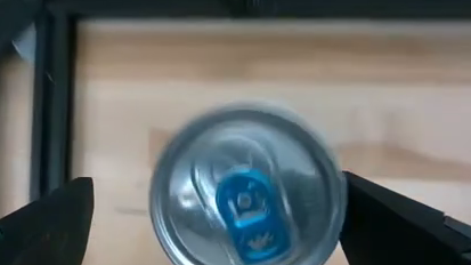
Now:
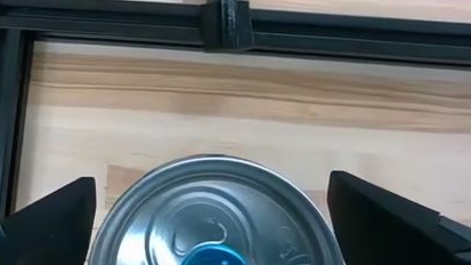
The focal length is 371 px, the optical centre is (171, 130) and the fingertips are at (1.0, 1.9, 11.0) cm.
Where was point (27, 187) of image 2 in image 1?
[82, 151]
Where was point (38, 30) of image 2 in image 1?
[81, 12]
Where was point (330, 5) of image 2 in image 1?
out of view
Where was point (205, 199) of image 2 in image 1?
[235, 138]
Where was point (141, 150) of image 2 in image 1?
[178, 112]
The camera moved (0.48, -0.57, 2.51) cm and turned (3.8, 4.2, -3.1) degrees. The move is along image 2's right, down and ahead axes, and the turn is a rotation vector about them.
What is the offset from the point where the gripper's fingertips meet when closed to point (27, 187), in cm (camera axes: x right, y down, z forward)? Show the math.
Same point in image 1: (82, 151)
Lens distortion: small
With the camera's turn undone = (82, 151) rotated by (-3.8, -4.2, 3.1) degrees = (50, 171)
Parallax in x = 50 - 27 = 23 px
Pixels from centre = 50 - 171 = -121 px
Depth = (focal length * move right - pixels from centre * move ahead) / parallax = (371 * 0.48 - (-121) * 2.51) / 23 = (178.08 - (-303.71)) / 23 = 481.79 / 23 = 20.9 cm
Right of the camera = (x - centre x) * depth / focal length = (27 - 171) * 20.9 / 371 = -8.1 cm
Down from the camera = (y - centre y) * depth / focal length = (187 - 130) * 20.9 / 371 = 3.2 cm
From the fingertips = (right, down, depth) - fingertips = (-8.1, 3.2, 20.9) - (1.0, 1.9, 11.0) = (-9.1, 1.3, 9.9) cm
Between the fingers? no
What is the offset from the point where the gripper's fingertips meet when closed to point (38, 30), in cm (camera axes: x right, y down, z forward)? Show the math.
Same point in image 1: (81, 12)
Lens distortion: small
With the camera's turn undone = (81, 12) rotated by (-3.8, -4.2, 3.1) degrees = (60, 31)
Parallax in x = 60 - 38 = 22 px
Pixels from centre = 60 - 171 = -111 px
Depth = (focal length * move right - pixels from centre * move ahead) / parallax = (371 * 0.48 - (-111) * 2.51) / 22 = (178.08 - (-278.61)) / 22 = 456.69 / 22 = 20.8 cm
Right of the camera = (x - centre x) * depth / focal length = (38 - 171) * 20.8 / 371 = -7.5 cm
Down from the camera = (y - centre y) * depth / focal length = (30 - 130) * 20.8 / 371 = -5.6 cm
From the fingertips = (right, down, depth) - fingertips = (-7.5, -5.6, 20.8) - (1.0, 1.9, 11.0) = (-8.5, -7.5, 9.8) cm
Between the fingers? no
